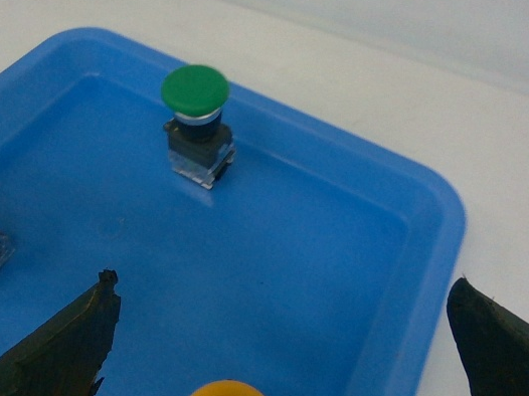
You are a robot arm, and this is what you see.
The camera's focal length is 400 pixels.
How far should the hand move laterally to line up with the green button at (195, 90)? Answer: My estimate is 1.6 inches to the left.
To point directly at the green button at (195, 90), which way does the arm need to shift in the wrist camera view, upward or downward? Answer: Up, in its own frame.
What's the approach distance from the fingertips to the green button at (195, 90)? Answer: Something like 5.5 inches.
